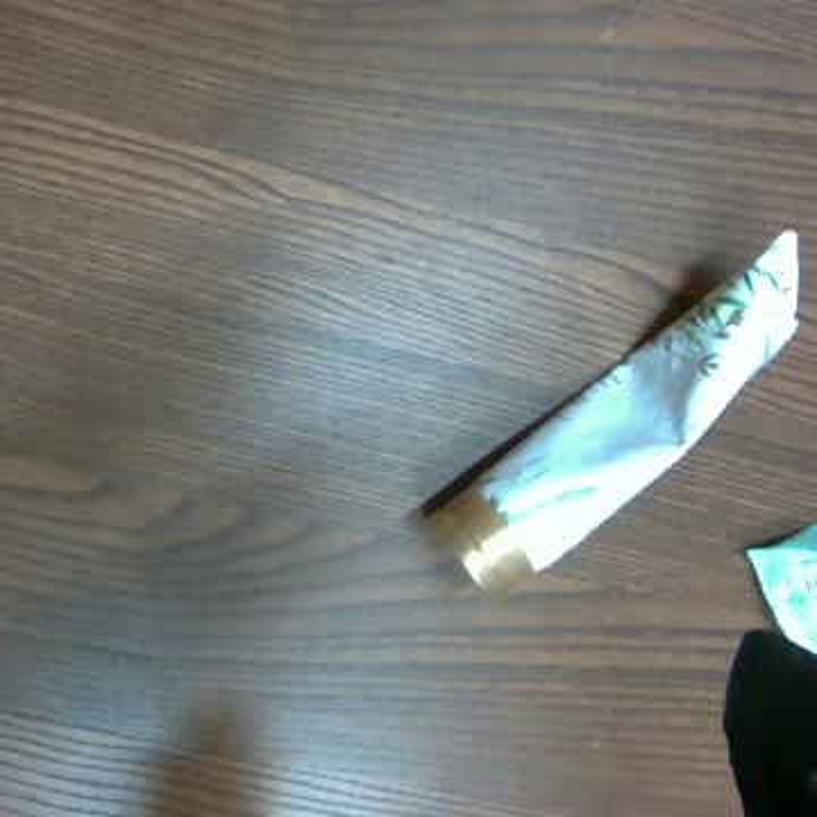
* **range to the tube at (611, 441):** 337 millimetres.
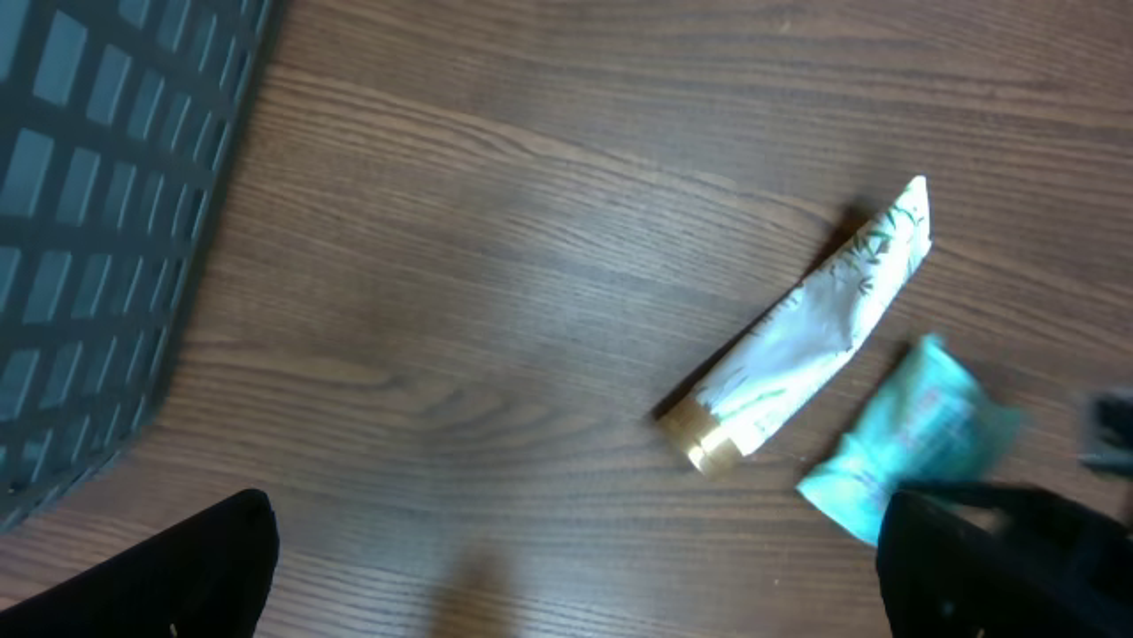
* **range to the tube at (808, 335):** 337 millimetres.
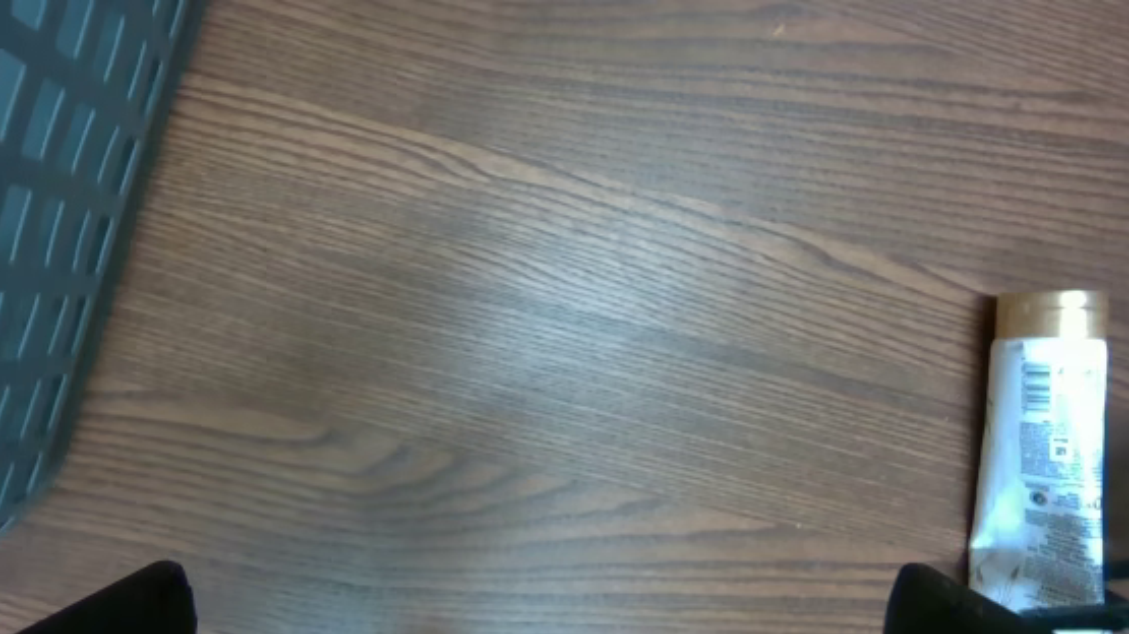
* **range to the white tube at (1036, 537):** 346 millimetres.
